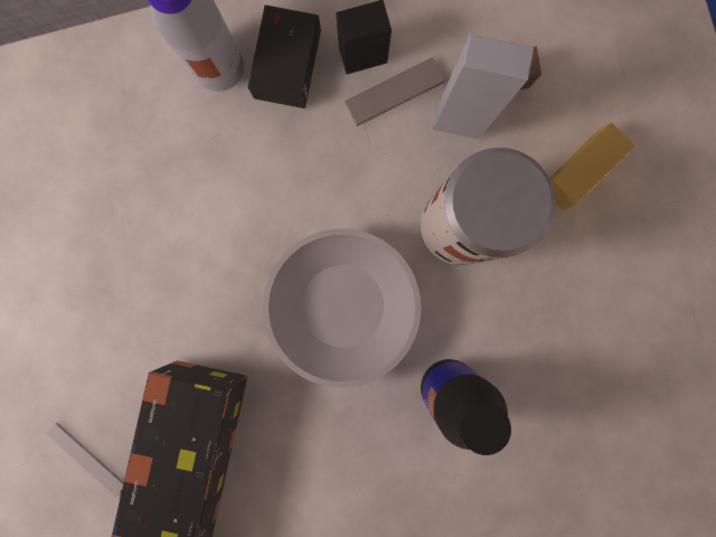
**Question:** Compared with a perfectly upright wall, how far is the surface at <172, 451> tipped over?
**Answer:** 90 deg.

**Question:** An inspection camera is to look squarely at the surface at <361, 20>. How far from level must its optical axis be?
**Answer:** 90 deg.

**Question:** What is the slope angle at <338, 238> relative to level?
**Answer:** 53 deg.

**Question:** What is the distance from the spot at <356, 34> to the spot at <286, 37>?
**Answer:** 2.5 in.

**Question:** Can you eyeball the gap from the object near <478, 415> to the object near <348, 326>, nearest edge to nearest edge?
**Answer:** 1.1 in.

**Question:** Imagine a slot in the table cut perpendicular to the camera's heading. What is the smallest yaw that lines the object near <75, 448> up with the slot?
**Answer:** 41 deg.

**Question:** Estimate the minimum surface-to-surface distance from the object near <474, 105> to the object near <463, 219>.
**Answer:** 1.6 in.

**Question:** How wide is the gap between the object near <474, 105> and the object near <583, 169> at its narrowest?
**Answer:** 2.6 in.

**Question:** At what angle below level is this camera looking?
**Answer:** 88 deg.

